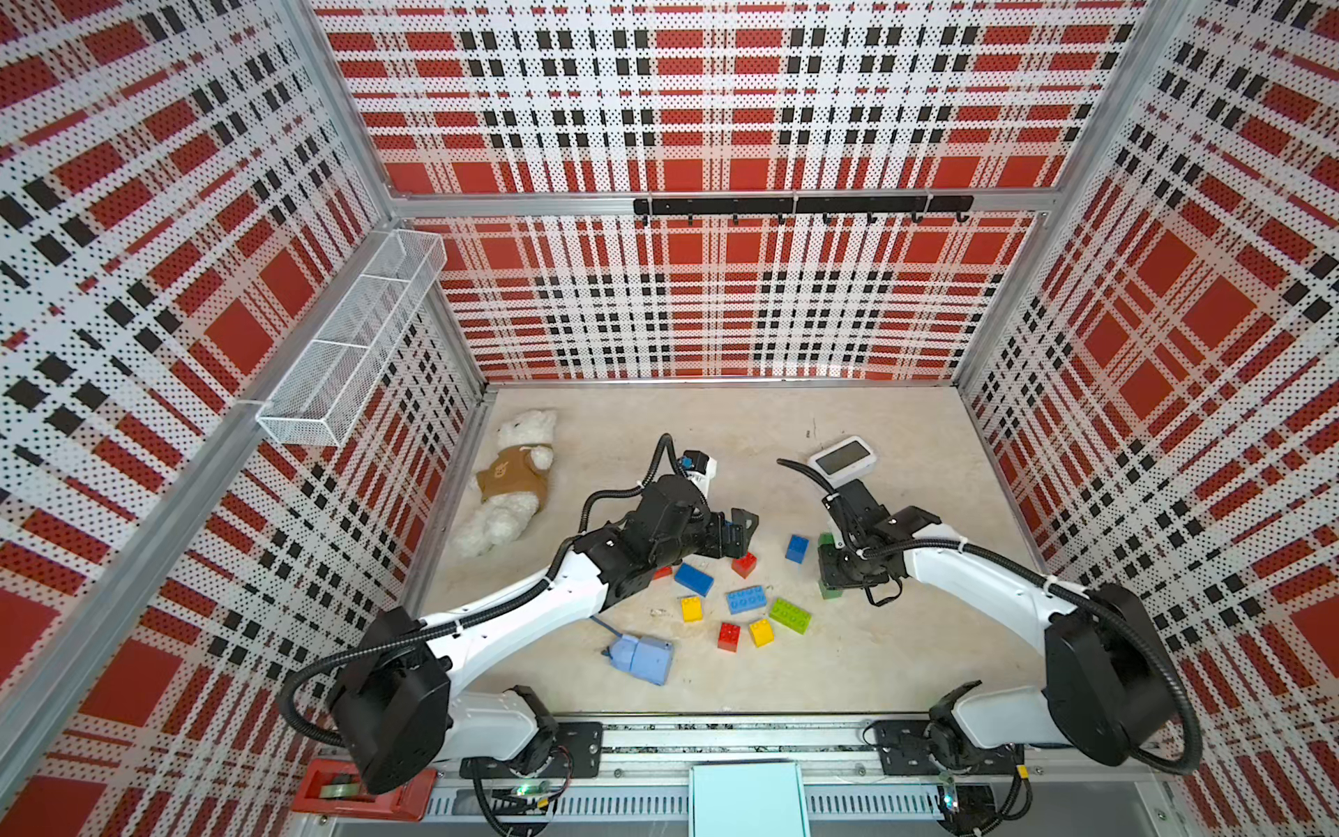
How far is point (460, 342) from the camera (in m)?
1.154
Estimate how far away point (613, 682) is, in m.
0.807
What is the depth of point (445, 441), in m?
1.139
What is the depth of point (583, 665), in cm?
83.6
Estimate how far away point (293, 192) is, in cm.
72.0
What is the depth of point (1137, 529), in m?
0.781
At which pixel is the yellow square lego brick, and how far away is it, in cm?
(692, 608), 86.7 cm
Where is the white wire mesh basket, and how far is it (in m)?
(316, 403), 0.694 m
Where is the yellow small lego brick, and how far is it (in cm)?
(761, 631), 84.8 cm
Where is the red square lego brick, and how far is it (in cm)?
(729, 636), 81.9 cm
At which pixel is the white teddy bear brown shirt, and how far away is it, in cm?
(511, 490), 94.8 cm
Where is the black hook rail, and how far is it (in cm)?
(916, 207), 91.3 cm
